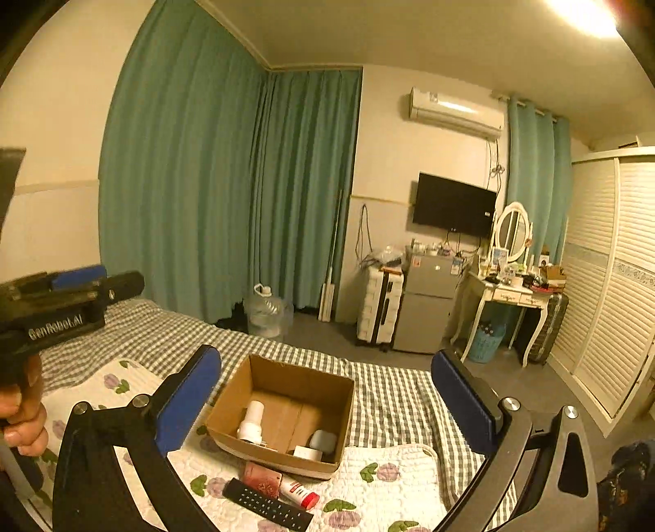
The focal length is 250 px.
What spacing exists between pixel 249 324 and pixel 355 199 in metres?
1.340

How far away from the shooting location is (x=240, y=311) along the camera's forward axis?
2.170 metres

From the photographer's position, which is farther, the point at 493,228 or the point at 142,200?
the point at 493,228

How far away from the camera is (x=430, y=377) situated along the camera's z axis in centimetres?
59.5

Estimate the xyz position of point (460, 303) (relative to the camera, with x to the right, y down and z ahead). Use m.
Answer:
(1.199, 0.255, 2.022)

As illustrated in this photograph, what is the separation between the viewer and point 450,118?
1622mm

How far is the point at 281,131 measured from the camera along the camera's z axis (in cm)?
206.7

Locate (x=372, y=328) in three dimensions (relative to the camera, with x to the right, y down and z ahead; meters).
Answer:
(0.355, 0.413, 1.886)

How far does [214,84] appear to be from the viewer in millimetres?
1266

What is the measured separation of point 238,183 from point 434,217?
5.460 feet

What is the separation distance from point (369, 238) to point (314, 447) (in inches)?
75.11

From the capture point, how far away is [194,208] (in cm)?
145.5

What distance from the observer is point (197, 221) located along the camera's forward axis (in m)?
1.558

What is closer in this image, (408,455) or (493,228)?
(408,455)

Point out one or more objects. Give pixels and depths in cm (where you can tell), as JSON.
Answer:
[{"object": "floral quilted mat", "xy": [393, 483], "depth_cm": 32.1}, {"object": "open cardboard box", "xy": [229, 399], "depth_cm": 39.5}, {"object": "red cap", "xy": [310, 501]}, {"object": "red packet", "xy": [261, 479], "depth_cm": 30.0}, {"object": "small white box", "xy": [308, 453], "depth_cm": 36.3}, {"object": "black remote", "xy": [266, 504]}]

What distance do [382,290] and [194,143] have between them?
163.6 centimetres

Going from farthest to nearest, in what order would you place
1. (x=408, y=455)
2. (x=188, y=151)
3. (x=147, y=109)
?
(x=188, y=151)
(x=147, y=109)
(x=408, y=455)

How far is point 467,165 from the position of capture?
179.7cm
